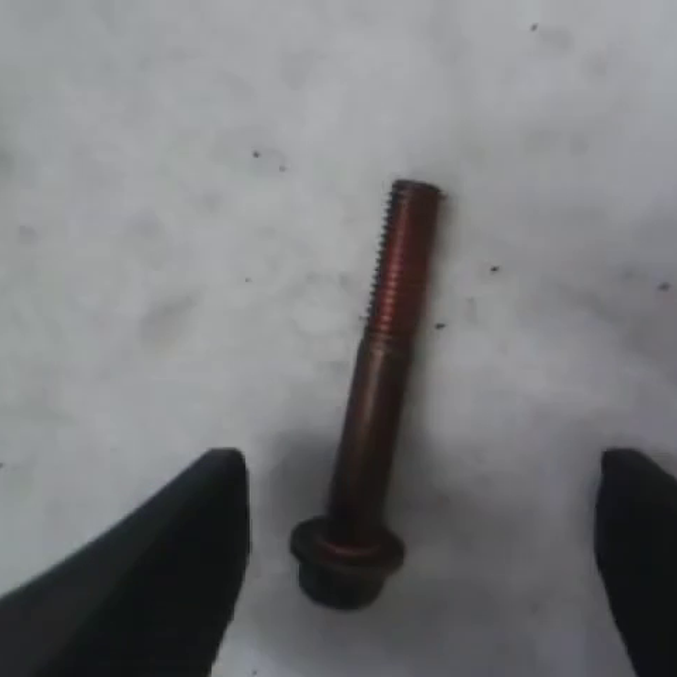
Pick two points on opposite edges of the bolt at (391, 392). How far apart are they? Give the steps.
True size ~ 6.1 cm
Opposite edges: (330, 605), (429, 262)
Apparent size = sqrt((429 - 330)**2 + (605 - 262)**2) = 357 px
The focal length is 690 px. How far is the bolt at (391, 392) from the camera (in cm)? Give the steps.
Depth = focal length * true size / apparent size = 690 * 6.1 / 357 = 11.8 cm
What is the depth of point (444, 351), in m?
0.126
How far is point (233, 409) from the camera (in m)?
0.132
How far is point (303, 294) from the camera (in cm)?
12.8
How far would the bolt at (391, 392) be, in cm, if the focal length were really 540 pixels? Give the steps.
Depth = focal length * true size / apparent size = 540 * 6.1 / 357 = 9.2 cm
